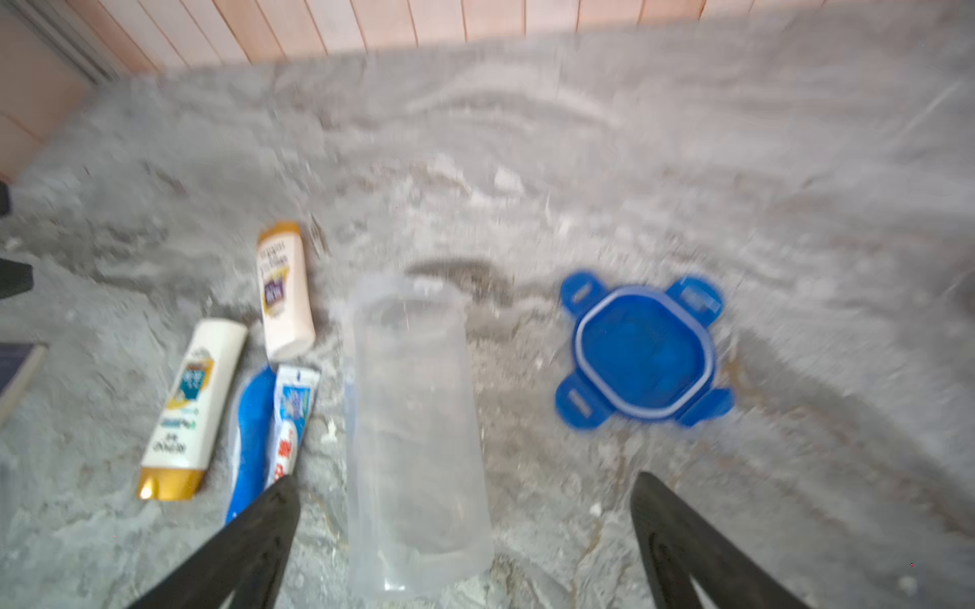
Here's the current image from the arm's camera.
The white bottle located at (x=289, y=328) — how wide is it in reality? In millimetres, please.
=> About 38 mm.
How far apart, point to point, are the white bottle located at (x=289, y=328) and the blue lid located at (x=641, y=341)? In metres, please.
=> About 0.262 m.
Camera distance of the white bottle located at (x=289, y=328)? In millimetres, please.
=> About 268 mm.
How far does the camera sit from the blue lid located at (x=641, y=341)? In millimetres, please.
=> About 234 mm.
